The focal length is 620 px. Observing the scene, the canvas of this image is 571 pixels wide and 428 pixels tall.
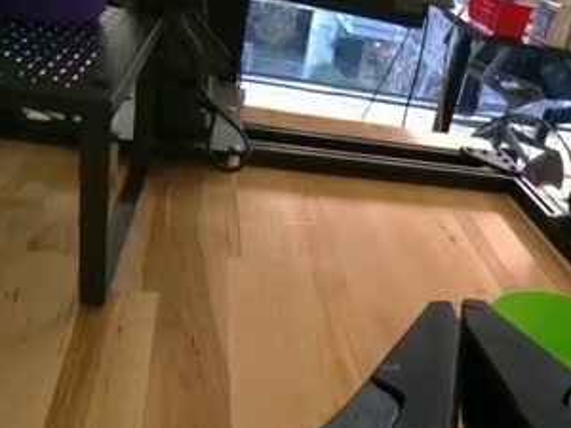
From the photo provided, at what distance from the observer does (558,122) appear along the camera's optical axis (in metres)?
2.99

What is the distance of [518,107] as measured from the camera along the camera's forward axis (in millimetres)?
3003

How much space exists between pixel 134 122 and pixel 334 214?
0.19 meters

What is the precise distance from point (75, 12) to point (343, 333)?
0.28m

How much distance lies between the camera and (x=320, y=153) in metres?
0.65

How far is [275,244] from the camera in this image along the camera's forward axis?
508 mm

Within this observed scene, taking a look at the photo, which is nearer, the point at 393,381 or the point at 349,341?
the point at 393,381

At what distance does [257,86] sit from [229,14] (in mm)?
2365

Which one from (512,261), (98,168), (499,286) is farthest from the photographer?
(512,261)

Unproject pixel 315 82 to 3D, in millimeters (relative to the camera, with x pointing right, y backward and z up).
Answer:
(176, -3472, 732)

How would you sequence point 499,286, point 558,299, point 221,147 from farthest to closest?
point 221,147 → point 499,286 → point 558,299

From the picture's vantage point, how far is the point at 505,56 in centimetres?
275.5

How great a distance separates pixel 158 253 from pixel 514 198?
0.40m

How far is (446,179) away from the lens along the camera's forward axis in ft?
2.21

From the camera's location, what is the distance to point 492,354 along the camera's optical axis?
0.256 feet

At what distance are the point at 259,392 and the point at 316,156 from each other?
1.099ft

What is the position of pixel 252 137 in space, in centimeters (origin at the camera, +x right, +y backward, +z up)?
(-3.2, -67.6, 8.1)

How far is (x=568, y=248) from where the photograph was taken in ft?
1.85

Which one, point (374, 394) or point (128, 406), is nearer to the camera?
point (374, 394)

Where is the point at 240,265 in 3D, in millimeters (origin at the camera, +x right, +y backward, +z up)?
(-31, -472, -38)

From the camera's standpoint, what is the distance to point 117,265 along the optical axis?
0.45m

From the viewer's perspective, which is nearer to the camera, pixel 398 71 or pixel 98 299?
pixel 98 299

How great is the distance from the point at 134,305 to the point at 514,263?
0.33 metres
